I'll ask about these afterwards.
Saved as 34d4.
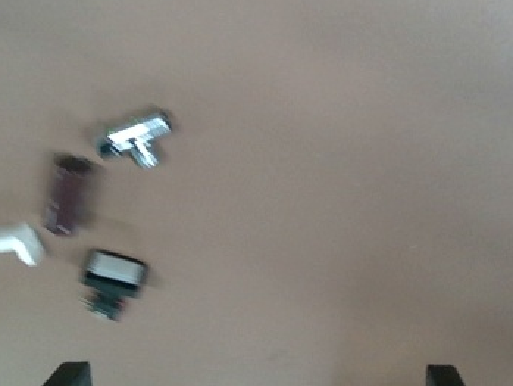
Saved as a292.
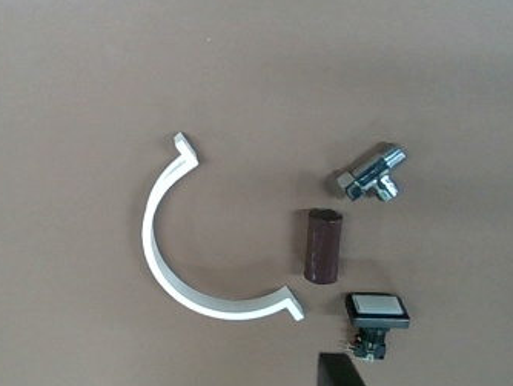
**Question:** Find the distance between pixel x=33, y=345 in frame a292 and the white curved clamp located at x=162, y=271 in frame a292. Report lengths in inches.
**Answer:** 6.3 in.

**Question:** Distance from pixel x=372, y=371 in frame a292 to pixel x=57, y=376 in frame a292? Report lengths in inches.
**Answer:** 12.1 in.

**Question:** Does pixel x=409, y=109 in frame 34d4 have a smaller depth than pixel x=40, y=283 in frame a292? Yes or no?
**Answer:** Yes.

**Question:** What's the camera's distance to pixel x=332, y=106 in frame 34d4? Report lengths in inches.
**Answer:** 17.9 in.

